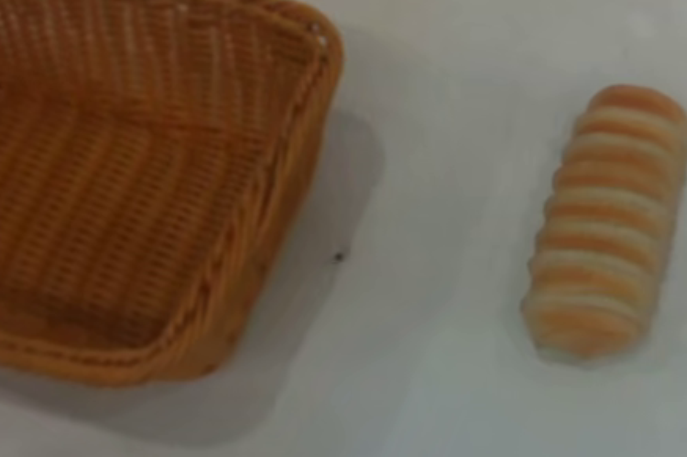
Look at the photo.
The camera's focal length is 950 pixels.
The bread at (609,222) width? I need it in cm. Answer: approximately 6.4 cm
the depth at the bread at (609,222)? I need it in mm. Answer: approximately 451 mm
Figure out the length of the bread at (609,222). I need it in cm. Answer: approximately 14.2 cm
